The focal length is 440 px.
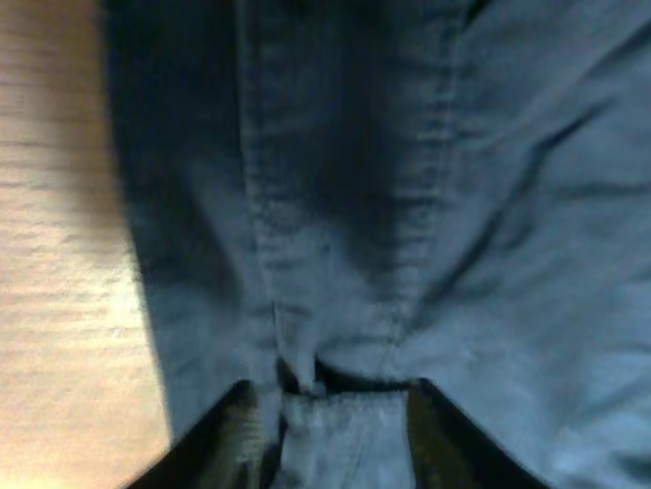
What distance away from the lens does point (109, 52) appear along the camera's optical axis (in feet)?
0.262

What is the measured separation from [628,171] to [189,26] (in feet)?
0.345

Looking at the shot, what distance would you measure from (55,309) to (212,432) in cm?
5.9

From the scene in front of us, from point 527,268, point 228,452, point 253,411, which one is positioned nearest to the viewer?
point 228,452

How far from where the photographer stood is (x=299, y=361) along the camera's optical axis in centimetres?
11.8

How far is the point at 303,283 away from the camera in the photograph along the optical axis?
107 millimetres

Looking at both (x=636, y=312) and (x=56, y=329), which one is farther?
(x=636, y=312)

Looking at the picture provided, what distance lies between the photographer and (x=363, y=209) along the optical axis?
101 millimetres

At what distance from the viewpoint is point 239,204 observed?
9.6 cm

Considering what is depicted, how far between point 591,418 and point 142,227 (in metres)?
0.158

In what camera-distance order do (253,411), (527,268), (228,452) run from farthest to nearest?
(527,268), (253,411), (228,452)

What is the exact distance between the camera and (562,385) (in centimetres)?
14.1

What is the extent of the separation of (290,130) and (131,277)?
5.0cm

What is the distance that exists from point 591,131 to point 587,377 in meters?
0.083

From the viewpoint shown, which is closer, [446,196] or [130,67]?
[130,67]

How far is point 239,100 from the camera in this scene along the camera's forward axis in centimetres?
8.6

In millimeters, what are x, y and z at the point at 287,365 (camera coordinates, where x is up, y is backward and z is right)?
(-32, -118, -10)

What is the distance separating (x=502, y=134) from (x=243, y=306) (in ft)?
0.236

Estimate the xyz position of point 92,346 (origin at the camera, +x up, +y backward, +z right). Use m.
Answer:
(-0.025, -0.110, -0.058)

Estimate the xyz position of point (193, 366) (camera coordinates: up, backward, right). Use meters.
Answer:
(-0.032, -0.116, -0.035)

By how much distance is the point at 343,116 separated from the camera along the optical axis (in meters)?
0.091

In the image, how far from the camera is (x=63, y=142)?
0.285 feet
